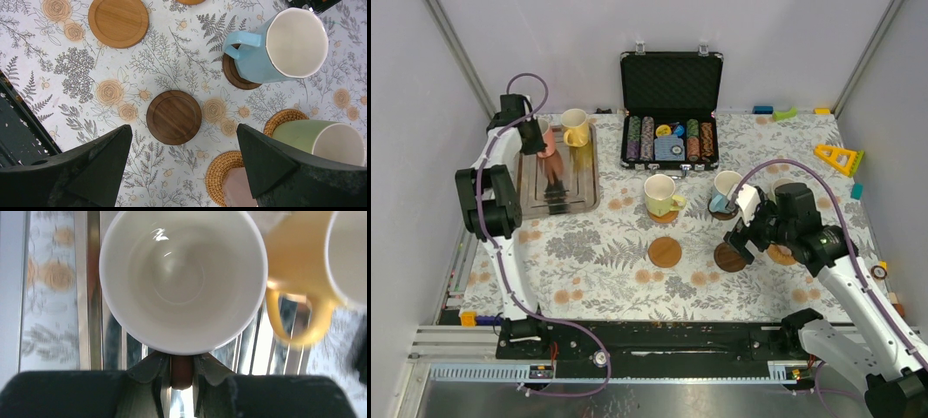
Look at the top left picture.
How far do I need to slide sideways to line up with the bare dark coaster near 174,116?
Left by 1.7 centimetres
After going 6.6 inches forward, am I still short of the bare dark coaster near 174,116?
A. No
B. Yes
A
